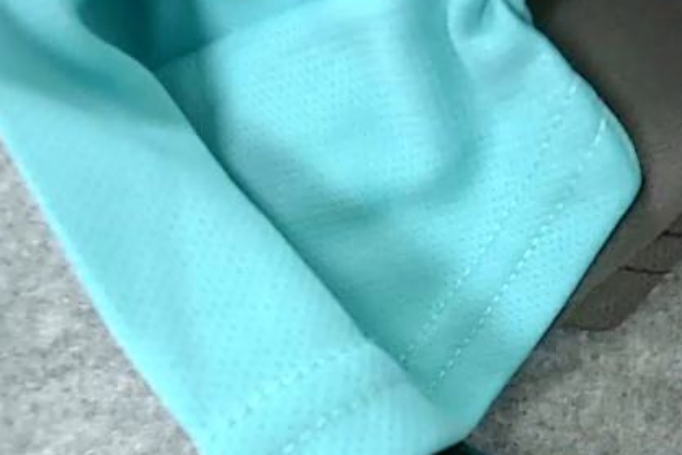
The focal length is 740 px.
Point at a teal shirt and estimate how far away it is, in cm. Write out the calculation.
Pixel: (324, 180)
Edges: (75, 271), (528, 18)
Size in the image = √((528 - 75)² + (271 - 18)²) = 519 px
Physical size ≈ 7.8 cm
Depth = focal length · physical size / size in the image = 740 · 7.8 / 519 = 11.1 cm
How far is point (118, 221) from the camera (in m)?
0.10
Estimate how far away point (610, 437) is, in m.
0.14
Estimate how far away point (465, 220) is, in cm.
12.0
